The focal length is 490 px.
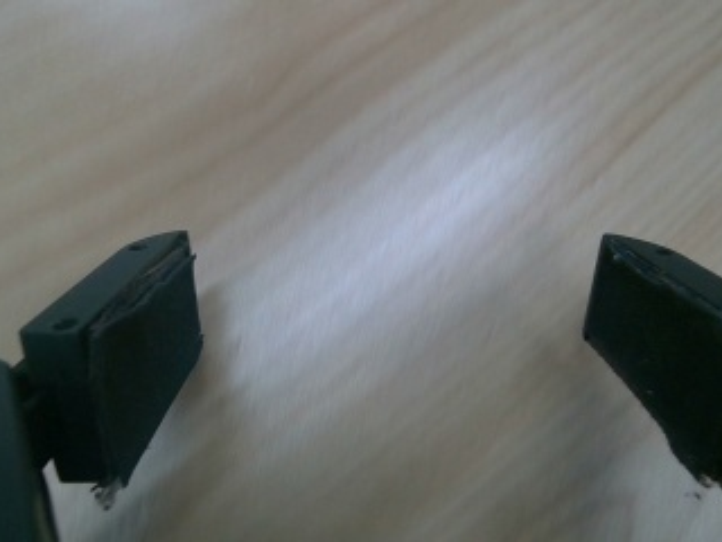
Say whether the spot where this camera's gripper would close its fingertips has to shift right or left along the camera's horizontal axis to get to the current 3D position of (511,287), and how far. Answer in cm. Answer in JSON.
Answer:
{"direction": "right", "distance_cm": 2.5}

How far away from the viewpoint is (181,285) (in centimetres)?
8.6

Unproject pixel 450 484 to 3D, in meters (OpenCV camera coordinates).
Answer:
(0.018, 0.043, 0.098)

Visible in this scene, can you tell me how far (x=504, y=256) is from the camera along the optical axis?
0.381 feet

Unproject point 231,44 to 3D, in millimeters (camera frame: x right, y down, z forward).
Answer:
(-35, -62, 133)

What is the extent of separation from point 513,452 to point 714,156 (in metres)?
0.098

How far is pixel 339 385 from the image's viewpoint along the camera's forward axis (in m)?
0.103

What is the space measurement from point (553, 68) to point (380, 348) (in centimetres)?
9.4

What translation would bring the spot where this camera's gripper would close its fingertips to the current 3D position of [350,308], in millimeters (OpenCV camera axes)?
(-12, 6, -2)

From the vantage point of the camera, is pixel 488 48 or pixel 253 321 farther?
pixel 488 48

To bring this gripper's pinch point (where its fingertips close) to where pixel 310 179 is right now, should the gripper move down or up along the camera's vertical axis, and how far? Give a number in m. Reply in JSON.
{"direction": "up", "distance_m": 0.024}

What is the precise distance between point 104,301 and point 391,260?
0.207 ft

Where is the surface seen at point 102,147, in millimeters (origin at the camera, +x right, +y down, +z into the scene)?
(-63, -30, 119)

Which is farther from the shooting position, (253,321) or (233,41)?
(233,41)

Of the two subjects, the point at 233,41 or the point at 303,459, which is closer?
the point at 303,459

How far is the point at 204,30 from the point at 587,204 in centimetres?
11.2

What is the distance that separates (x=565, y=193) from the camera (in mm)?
123

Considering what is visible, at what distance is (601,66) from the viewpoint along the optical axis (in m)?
0.139

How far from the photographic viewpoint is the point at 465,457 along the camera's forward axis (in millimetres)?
100

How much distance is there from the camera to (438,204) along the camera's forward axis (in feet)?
0.394

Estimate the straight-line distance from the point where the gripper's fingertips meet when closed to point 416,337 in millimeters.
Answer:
13

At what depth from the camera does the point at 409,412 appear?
0.102 m

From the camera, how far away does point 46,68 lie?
0.416 ft

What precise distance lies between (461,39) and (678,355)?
104 millimetres
